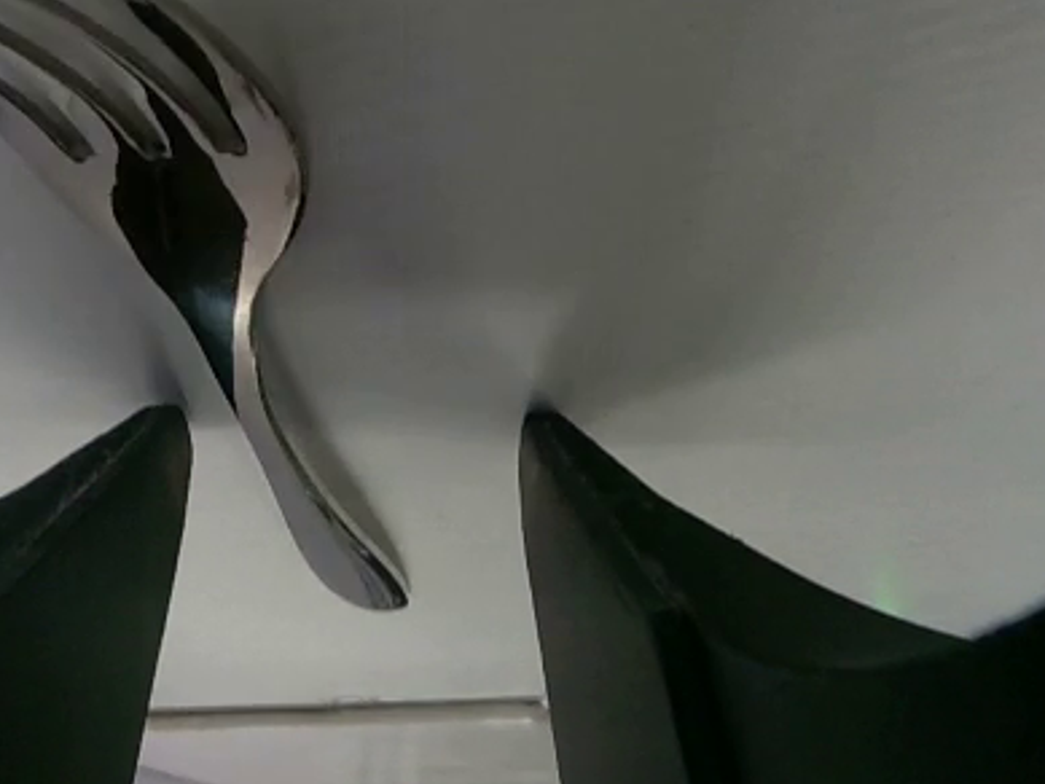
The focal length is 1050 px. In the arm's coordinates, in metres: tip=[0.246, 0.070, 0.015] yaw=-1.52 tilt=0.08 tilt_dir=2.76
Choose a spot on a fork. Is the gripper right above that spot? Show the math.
Fork: at (173, 157)
Going straight down, the gripper lands at: (354, 422)
Offset right in the image ≈ -0.015 m
Offset up in the image ≈ 0.059 m
Image right, in the arm's axes = (cos(yaw), sin(yaw)) = (cos(-1.52), sin(-1.52)) = (0.051, -0.999)
Image up, in the arm's axes = (-sin(yaw), cos(yaw)) = (0.999, 0.051)
Move = offset right × image right + offset up × image up = -0.015 × (0.051, -0.999) + 0.059 × (0.999, 0.051) = (0.058, 0.018) m
Goal = tip + move = (0.246, 0.070) + (0.058, 0.018) = (0.304, 0.088) m
Distance to move = √(0.058² + 0.018²) = 0.061 m
Lined up (within 0.02 m)? 0.061 ≥ 0.02, so no
